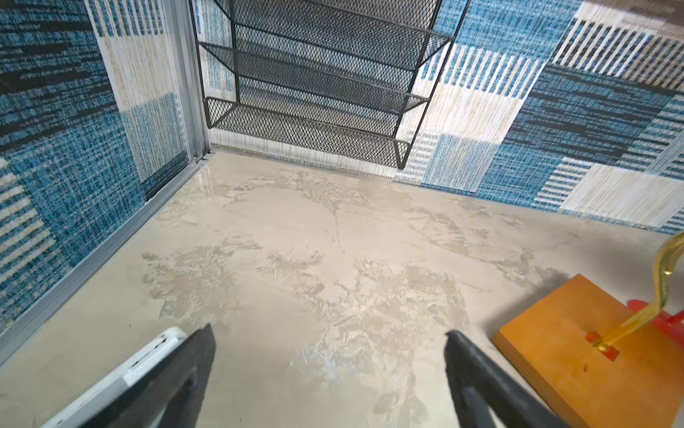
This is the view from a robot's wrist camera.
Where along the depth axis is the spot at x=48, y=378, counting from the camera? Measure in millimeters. About 184 mm from the camera.
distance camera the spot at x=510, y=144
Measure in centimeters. 50.2 cm, roughly.
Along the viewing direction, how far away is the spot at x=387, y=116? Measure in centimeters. I'd estimate 45.5 cm.
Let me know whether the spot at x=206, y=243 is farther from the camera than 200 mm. Yes.
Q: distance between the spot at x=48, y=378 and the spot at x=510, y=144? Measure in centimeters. That's roughly 71.9 cm.
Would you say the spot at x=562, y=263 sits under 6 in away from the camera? No.
